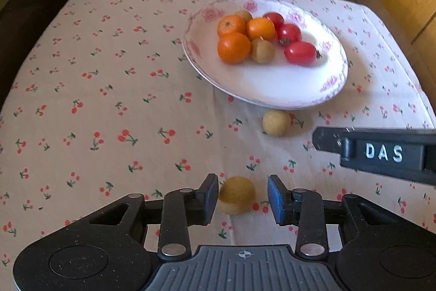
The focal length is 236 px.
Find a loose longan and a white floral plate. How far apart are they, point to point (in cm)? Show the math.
Loose longan: at (276, 123), depth ≈ 20.6 cm
White floral plate: at (277, 82), depth ≈ 24.6 cm
Offset in the image plane ≈ 4.4 cm
Depth offset = 24.6 − 20.6 = 4.0 cm
Straight-line distance = √(offset in the image plane² + depth offset²) = √(4.4² + 4.0²) = 5.9 cm
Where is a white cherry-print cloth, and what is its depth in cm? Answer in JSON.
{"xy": [103, 102], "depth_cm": 20.1}
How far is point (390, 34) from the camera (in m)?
0.364
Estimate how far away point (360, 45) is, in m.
0.323
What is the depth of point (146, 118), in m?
0.204
